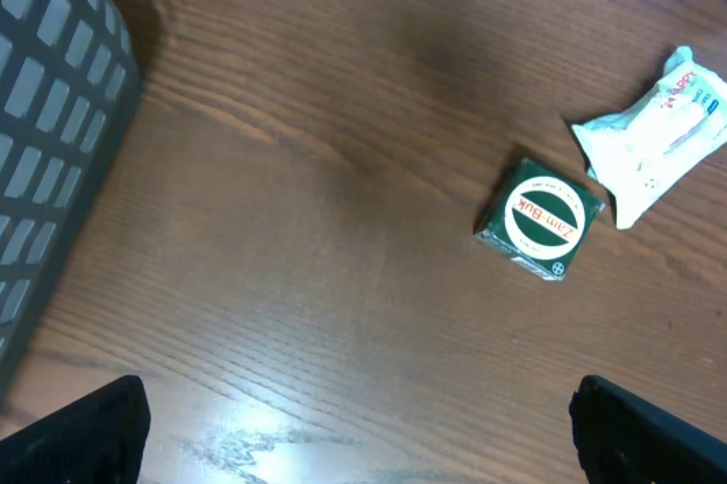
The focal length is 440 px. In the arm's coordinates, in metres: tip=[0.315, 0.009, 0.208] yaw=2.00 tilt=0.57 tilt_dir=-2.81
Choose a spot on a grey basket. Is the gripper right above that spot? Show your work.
Grey basket: pixel (30, 82)
Spot straight below the gripper: (335, 326)
Error right in the picture ~ -0.140 m
Error up in the picture ~ 0.116 m
Picture right, in the arm's axes = (cos(yaw), sin(yaw)) = (cos(2.00), sin(2.00)) = (-0.416, 0.909)
Picture up, in the arm's axes = (-sin(yaw), cos(yaw)) = (-0.909, -0.416)
Move = error right * picture right + error up * picture up = -0.140 * (-0.416, 0.909) + 0.116 * (-0.909, -0.416) = (-0.047, -0.176) m
Target = tip + move = (0.315, 0.009) + (-0.047, -0.176) = (0.268, -0.167) m
Distance to move = sqrt((-0.047)**2 + (-0.176)**2) = 0.182 m
Lined up (within 0.02 m)? 0.182 >= 0.02, so no
